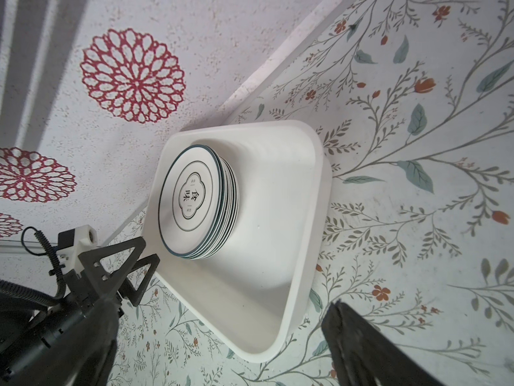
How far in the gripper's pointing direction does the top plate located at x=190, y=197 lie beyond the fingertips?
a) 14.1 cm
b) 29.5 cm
b
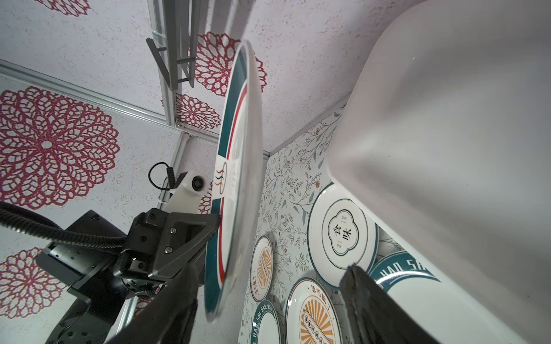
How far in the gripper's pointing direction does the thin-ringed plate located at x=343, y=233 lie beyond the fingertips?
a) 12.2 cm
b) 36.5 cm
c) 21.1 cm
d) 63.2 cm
c
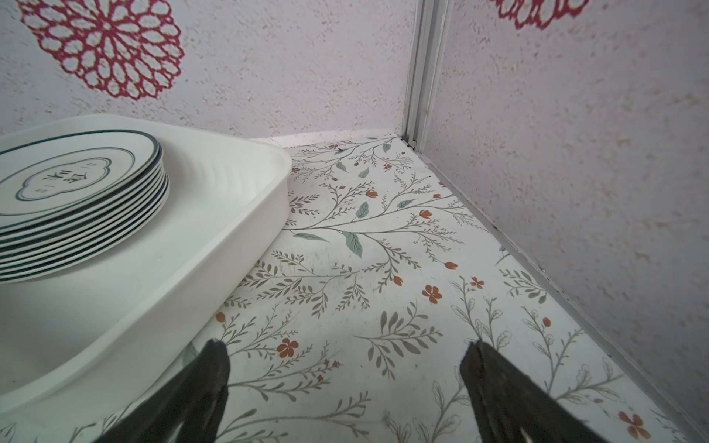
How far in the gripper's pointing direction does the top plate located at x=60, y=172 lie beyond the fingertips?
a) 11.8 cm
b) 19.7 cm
b
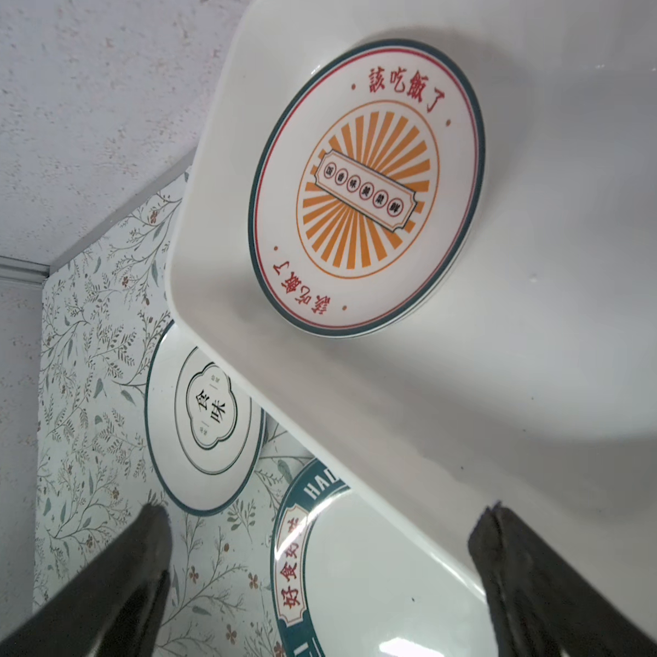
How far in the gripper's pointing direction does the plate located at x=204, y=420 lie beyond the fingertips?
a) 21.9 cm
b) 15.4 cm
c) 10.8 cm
a
